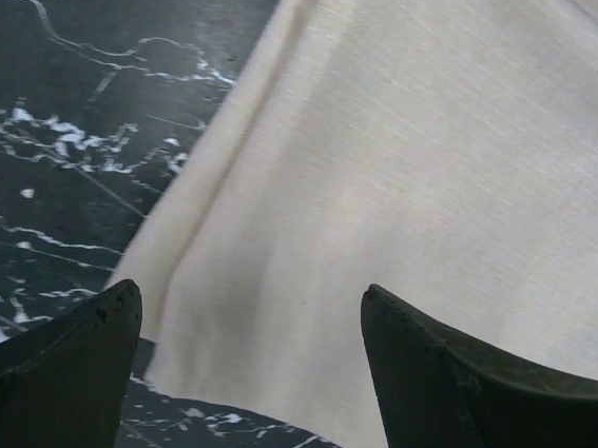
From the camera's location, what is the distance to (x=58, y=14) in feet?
0.649

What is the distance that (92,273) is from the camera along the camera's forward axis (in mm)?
224

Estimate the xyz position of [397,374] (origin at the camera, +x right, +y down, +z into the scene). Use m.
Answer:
(0.024, 0.037, 0.114)

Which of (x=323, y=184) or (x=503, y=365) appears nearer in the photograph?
(x=503, y=365)

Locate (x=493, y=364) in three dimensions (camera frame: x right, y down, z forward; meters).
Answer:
(0.034, 0.025, 0.083)

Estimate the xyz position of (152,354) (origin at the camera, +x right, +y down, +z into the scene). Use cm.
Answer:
(-7.9, 7.0, 23.6)

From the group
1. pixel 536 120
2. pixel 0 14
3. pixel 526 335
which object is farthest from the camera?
pixel 526 335

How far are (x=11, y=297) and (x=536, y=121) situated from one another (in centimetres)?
27.6

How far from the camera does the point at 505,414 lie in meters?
0.066

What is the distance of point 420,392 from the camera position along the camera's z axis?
98 millimetres

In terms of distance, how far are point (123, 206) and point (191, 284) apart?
51 mm

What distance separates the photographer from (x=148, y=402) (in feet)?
0.795

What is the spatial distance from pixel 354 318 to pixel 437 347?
0.153 meters

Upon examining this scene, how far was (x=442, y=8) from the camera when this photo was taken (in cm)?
21.5

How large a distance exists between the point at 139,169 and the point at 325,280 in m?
0.108

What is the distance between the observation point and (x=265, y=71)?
211 millimetres

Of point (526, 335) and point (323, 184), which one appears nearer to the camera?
point (323, 184)

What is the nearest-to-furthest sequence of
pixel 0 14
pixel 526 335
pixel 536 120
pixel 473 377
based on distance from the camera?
1. pixel 473 377
2. pixel 0 14
3. pixel 536 120
4. pixel 526 335

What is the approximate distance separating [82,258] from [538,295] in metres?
0.242

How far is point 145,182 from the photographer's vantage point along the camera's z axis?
8.61 inches

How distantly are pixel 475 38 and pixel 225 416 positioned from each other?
0.231m

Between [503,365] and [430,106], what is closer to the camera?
[503,365]

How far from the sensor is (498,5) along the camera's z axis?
0.212 m
